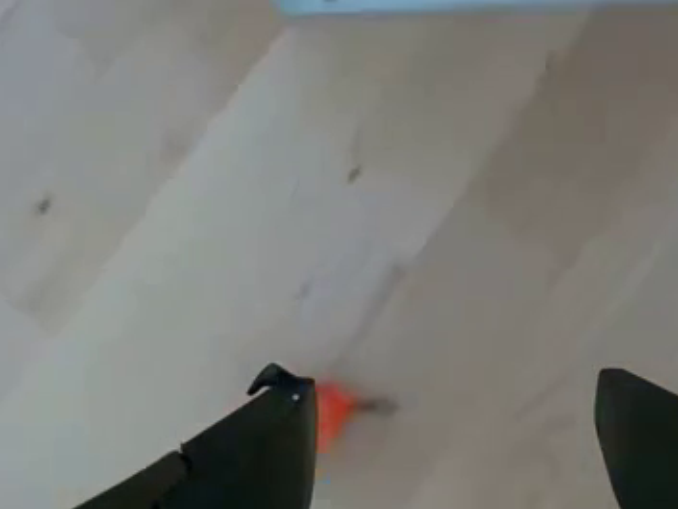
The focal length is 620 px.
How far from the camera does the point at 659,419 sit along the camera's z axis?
0.079 m

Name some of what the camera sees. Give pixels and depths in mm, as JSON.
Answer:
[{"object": "tiny orange fruit", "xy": [335, 410], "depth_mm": 218}]

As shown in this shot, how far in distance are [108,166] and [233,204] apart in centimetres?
5.0

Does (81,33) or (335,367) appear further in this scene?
(81,33)

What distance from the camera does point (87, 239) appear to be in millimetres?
237

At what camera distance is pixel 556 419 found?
0.210 m

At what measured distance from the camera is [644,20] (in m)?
0.231

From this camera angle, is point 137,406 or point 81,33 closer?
point 137,406

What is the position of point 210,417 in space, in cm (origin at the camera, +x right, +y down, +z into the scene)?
(-4.5, 5.8, 22.2)

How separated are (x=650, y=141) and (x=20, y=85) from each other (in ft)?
0.785

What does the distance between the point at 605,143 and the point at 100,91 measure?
191mm

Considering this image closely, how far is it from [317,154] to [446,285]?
0.068 metres

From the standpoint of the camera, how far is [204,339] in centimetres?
22.7

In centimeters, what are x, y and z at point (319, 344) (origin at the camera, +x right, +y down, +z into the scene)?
(-0.6, 3.2, 22.3)

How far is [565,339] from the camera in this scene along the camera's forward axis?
0.214 m

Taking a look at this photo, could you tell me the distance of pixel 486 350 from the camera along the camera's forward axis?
21.6 cm

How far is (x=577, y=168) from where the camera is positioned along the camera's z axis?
0.735ft
